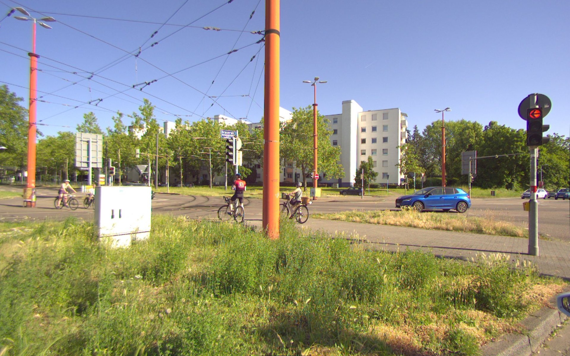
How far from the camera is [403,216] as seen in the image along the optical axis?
11.7 metres

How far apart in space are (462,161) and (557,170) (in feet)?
119

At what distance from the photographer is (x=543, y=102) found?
6.55 metres

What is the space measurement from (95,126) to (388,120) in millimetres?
62429

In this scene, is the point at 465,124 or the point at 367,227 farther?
the point at 465,124

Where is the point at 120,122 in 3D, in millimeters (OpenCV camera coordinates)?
(-29246, -9680, 51239)

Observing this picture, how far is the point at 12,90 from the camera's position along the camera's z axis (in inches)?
2185

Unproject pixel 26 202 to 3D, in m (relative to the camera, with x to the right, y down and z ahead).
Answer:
(-17.67, 1.47, 19.83)

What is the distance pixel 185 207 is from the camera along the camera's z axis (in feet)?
64.5

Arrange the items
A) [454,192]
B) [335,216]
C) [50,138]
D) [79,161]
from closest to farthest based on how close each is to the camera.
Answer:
[335,216] → [454,192] → [79,161] → [50,138]

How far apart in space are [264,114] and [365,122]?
6932 centimetres

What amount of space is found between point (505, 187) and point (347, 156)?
3251cm

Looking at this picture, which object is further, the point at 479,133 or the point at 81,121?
the point at 479,133

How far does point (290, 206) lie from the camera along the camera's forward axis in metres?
12.2

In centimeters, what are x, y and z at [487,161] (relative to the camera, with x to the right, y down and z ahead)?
(3915, -347, 5713)

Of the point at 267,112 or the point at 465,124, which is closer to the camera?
the point at 267,112

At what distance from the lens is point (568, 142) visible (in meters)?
68.9

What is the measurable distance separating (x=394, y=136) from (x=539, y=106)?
66.7 meters

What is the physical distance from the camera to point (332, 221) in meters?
11.8

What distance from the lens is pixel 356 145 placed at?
73711mm

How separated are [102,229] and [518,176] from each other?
76323 millimetres

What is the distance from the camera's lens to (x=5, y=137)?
177 feet

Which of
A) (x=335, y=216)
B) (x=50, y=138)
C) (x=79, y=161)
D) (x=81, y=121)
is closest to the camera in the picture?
(x=335, y=216)
